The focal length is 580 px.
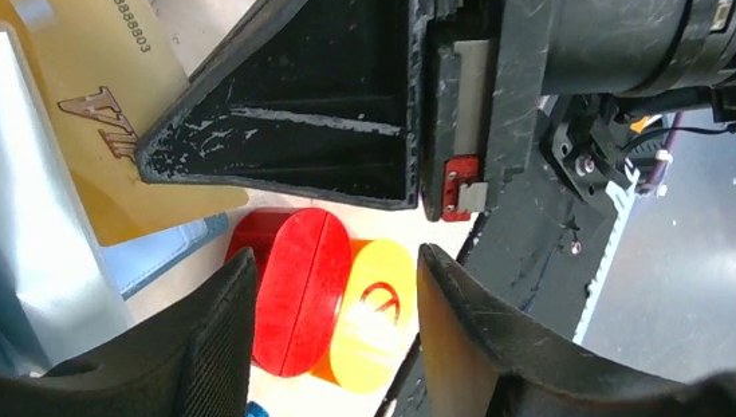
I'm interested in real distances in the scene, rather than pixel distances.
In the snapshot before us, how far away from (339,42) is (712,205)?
1.714ft

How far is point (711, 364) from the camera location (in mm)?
543

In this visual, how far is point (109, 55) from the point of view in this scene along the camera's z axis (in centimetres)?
14.7

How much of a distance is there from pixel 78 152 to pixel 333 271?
0.104m

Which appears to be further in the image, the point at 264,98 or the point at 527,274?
the point at 527,274

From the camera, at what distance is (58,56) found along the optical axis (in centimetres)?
14.5

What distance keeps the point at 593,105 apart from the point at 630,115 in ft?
0.116

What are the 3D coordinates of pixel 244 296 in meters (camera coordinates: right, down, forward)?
(-0.026, 0.018, 0.120)

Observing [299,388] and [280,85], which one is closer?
[280,85]

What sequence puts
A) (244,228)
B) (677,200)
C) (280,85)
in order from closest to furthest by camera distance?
1. (280,85)
2. (244,228)
3. (677,200)

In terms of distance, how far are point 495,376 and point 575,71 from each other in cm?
8.7

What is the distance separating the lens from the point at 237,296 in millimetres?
113

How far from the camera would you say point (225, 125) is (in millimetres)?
156

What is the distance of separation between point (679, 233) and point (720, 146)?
4.97 inches

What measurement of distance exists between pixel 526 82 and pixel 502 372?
7.2 centimetres

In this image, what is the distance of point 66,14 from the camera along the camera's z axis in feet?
0.458

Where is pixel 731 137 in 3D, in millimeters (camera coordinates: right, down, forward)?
(360, -71, 586)

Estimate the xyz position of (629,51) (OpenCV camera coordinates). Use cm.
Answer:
(5.9, -3.6, 13.2)

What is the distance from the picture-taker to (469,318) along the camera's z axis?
0.320 feet

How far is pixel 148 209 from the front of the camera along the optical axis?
17.5cm

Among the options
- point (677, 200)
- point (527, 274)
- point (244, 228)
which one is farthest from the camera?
point (677, 200)

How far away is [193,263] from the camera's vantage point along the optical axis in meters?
0.222
